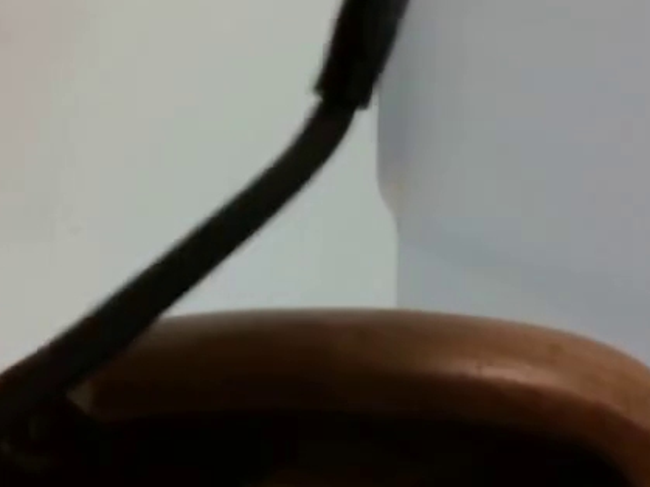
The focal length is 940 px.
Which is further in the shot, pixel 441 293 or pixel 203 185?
pixel 441 293

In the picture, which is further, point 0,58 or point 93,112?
point 93,112

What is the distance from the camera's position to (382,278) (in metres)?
0.66

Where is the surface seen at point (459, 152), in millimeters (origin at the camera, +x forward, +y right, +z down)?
(611, 86, -58)

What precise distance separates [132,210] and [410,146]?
256 mm

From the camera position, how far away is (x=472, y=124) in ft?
1.96

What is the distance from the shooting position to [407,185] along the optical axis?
0.65 metres

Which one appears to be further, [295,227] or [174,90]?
[295,227]

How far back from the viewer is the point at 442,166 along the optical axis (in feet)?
2.05

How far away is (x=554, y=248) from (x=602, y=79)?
113mm

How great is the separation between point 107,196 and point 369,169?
236mm

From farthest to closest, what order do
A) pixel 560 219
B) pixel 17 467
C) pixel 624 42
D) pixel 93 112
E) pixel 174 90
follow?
1. pixel 560 219
2. pixel 624 42
3. pixel 174 90
4. pixel 93 112
5. pixel 17 467

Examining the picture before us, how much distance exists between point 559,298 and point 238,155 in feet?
0.80

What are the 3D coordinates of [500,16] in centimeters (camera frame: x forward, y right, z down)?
(55.9, 10.2, -13.2)

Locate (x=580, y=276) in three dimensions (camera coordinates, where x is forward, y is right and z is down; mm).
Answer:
(595, 159, 21)

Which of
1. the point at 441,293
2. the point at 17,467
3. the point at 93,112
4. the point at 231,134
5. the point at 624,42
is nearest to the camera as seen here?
the point at 17,467

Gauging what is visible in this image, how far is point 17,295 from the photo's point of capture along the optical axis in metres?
0.38

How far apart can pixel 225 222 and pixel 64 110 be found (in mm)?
284

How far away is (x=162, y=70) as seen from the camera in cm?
42.4

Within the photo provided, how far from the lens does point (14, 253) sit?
1.234ft

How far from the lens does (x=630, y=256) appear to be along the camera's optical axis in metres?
0.57

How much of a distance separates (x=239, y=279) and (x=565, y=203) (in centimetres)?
20.9

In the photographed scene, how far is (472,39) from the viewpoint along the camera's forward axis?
57.6cm
